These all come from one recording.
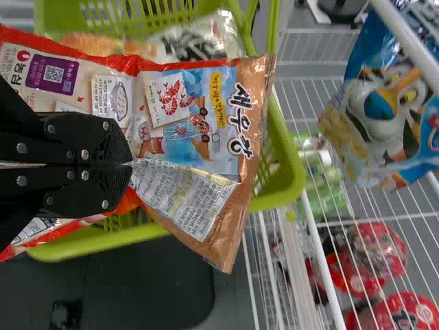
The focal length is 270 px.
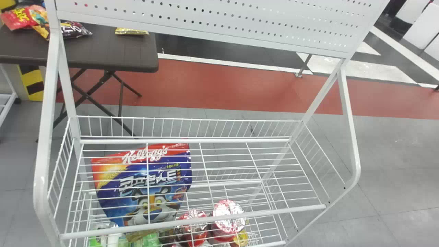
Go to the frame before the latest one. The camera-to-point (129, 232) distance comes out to twenty-four centimetres.
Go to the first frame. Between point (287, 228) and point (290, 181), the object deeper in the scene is point (287, 228).
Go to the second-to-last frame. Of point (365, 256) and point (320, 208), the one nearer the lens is point (365, 256).
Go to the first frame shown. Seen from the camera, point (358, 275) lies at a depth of fifty-three centimetres.
